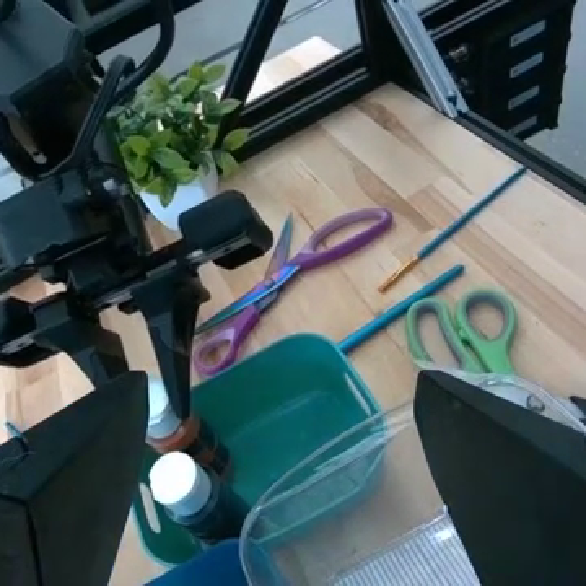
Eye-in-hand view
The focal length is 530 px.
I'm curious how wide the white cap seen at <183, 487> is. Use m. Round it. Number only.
0.03

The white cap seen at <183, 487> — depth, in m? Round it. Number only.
0.26

